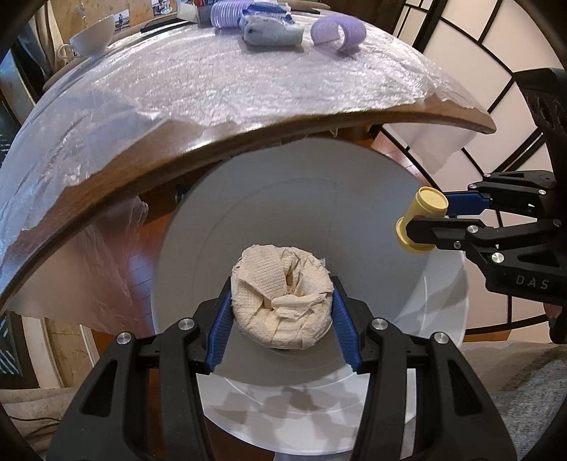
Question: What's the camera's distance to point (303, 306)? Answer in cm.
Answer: It's 9.7 centimeters away.

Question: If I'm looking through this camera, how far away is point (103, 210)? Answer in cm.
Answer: Depth: 7.8 centimeters.

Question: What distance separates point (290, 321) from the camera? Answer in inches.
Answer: 3.6 inches.

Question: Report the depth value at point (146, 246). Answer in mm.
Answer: 820 millimeters.

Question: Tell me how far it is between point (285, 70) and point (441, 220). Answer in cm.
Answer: ~14.6 centimeters

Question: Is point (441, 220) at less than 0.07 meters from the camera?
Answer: no

